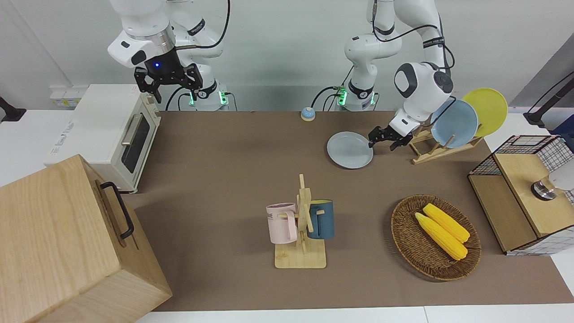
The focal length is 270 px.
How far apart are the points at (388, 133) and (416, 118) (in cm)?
12.4
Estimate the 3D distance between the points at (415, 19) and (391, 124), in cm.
32.4
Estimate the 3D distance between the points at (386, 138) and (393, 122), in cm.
12.4
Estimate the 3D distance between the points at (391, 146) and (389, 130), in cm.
13.0
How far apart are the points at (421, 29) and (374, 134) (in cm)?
36.0
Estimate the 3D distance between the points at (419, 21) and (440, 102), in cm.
26.6
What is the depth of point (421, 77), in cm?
80.9
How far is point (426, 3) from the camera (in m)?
0.808
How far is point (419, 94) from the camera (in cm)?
81.2
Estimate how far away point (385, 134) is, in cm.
97.5
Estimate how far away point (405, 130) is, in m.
0.857
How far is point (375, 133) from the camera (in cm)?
97.7
